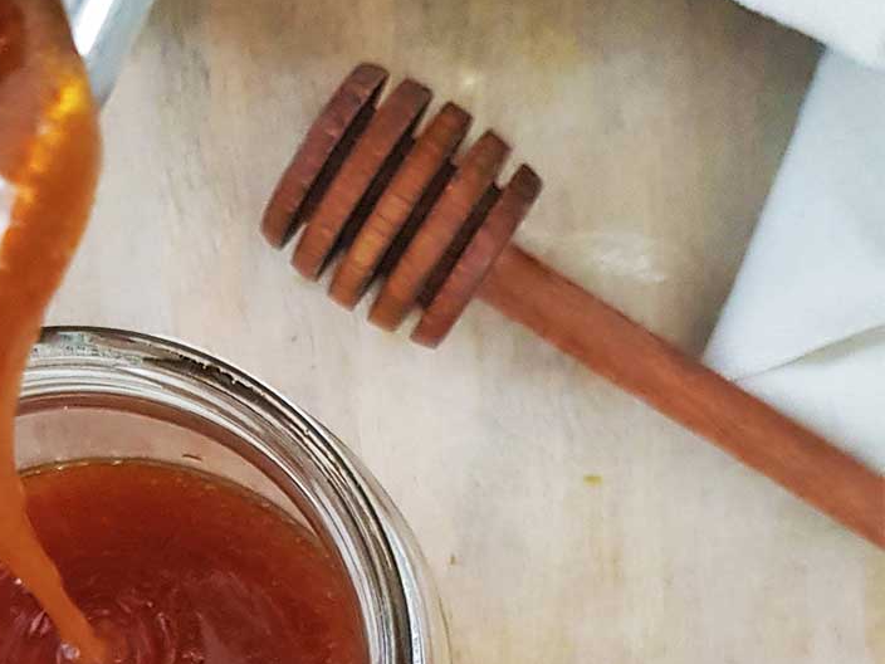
- Does the honey dipper grooved head stretch wider than 0.06 metres? Return a boolean.
= False
- In this picture, how far from the camera is the honey dipper grooved head? In m, please. Leave out the unit.
= 0.340
